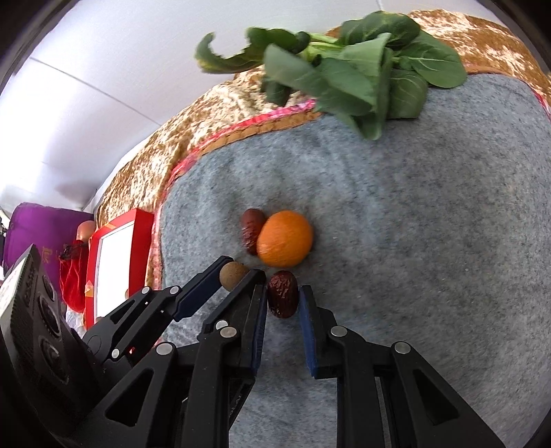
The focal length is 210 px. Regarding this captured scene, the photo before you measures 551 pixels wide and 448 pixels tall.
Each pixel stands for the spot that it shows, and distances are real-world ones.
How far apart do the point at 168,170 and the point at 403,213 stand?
0.239 m

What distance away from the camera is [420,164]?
0.311 ft

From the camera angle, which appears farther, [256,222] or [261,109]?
[261,109]

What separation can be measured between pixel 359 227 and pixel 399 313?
54 mm

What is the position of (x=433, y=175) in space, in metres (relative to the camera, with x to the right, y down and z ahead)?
(0.084, -0.033, 0.091)

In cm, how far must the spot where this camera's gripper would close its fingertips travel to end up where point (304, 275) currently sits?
1.8

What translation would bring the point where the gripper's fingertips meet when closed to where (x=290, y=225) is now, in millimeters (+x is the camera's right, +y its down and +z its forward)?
(4, -42, -14)

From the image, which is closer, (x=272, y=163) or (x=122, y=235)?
(x=272, y=163)

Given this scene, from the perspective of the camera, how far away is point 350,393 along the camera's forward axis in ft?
0.160

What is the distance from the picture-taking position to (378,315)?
10.1 cm

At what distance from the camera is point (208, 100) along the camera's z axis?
9.26 inches

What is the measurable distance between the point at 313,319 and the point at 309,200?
2.97 inches

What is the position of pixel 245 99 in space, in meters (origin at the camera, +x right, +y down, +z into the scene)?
(-0.036, -0.138, 0.181)

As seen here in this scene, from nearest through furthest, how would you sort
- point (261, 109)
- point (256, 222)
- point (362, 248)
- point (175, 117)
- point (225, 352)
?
point (225, 352), point (362, 248), point (256, 222), point (261, 109), point (175, 117)

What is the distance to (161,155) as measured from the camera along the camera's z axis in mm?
253

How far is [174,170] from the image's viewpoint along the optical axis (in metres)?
0.212

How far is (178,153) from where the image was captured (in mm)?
214

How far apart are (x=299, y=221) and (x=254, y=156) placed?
0.235 ft

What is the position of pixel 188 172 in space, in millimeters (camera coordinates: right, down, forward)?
(-92, -63, 188)

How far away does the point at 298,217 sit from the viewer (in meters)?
0.118

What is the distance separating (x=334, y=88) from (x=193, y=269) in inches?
6.95

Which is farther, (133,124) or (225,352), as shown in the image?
(133,124)

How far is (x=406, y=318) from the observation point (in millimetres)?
92

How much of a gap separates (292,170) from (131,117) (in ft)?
1.141

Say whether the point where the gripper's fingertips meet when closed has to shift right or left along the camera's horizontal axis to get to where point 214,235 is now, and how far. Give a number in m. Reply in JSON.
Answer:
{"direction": "left", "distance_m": 0.056}

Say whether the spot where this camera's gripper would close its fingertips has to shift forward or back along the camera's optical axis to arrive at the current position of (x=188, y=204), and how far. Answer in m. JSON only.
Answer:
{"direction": "forward", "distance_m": 0.055}

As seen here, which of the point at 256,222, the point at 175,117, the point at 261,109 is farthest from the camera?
the point at 175,117
